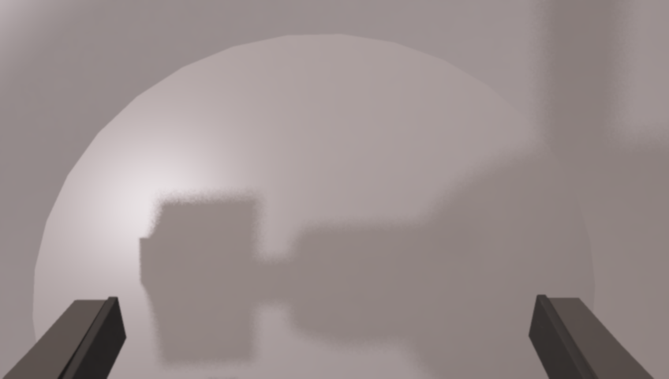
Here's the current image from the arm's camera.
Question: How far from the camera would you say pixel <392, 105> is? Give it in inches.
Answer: 5.4 inches

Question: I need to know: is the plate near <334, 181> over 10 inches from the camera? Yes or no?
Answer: no

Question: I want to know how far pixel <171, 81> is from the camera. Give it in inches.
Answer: 5.2 inches

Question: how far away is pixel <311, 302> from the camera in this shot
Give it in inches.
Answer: 5.8 inches

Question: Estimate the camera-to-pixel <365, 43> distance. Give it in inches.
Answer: 5.3 inches

